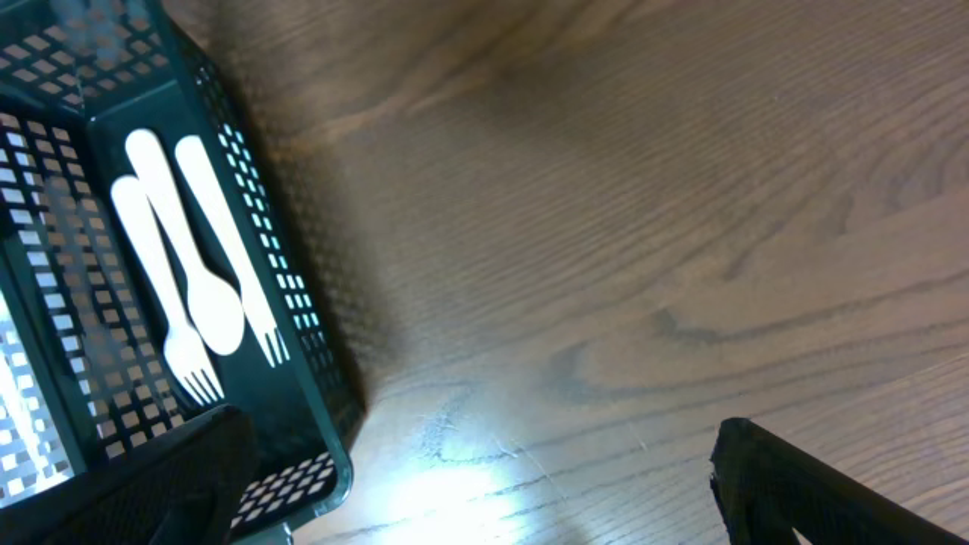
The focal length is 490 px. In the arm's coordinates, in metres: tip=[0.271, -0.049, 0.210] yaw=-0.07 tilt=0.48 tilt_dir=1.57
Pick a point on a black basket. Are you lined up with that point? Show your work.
Black basket: pixel (106, 73)
Spot straight below the gripper: (494, 341)
Offset right in the picture: about -0.238 m
Offset up in the picture: about 0.165 m
Picture right, in the arm's axes = (cos(yaw), sin(yaw)) = (cos(-0.07), sin(-0.07)) = (0.998, -0.070)
Picture up, in the arm's axes = (-sin(yaw), cos(yaw)) = (0.070, 0.998)
Move = offset right * picture right + offset up * picture up = -0.238 * (0.998, -0.070) + 0.165 * (0.070, 0.998) = (-0.226, 0.181) m
New position = tip + move = (0.271, -0.049) + (-0.226, 0.181) = (0.045, 0.132) m
Distance to move = sqrt((-0.226)^2 + 0.181^2) = 0.290 m
Lined up (within 0.02 m)? 0.290 >= 0.02, so no
